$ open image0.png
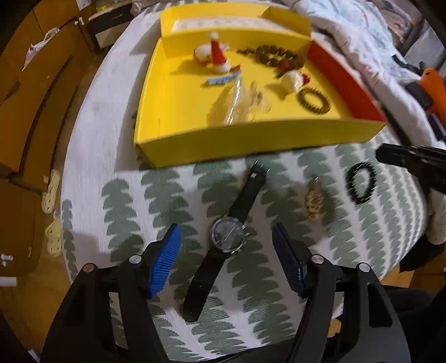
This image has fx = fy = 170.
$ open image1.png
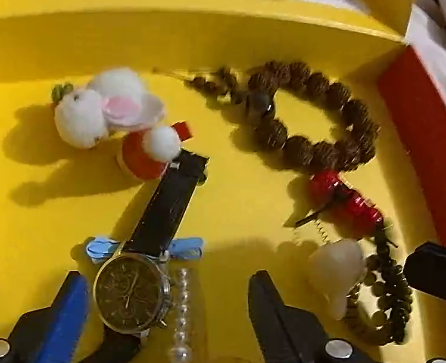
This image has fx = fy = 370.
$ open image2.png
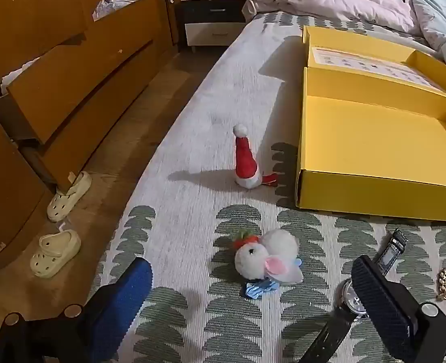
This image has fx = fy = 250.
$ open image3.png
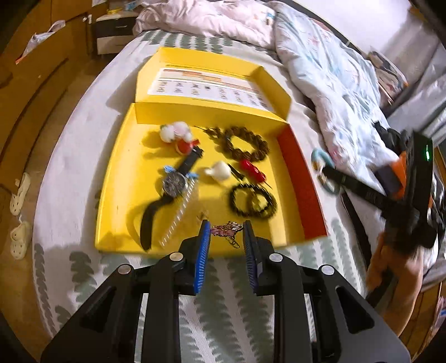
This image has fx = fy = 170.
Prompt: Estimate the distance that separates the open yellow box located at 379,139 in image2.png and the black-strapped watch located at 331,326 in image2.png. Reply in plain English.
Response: ~0.271 meters

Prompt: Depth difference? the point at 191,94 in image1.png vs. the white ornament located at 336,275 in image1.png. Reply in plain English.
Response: Looks like 0.058 meters.

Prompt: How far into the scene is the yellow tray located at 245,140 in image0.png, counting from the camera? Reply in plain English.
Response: The depth is 0.168 meters.

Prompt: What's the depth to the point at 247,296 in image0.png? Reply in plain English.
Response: 0.155 meters.

